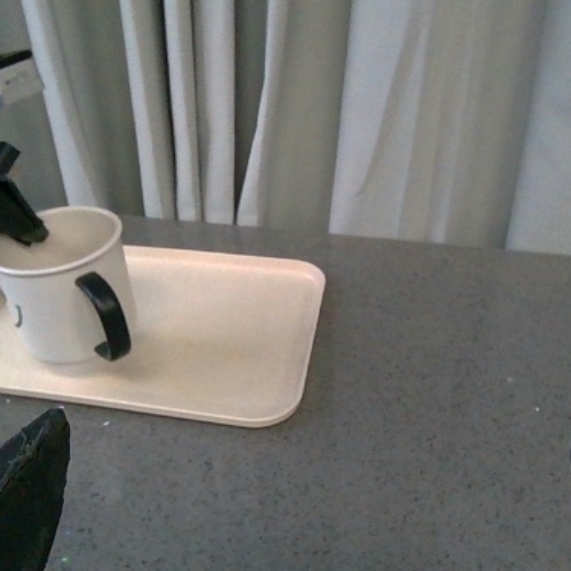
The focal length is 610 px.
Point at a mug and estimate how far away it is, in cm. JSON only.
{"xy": [66, 287], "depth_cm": 41.2}
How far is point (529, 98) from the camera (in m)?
0.57
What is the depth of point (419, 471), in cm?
39.0
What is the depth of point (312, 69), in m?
0.59
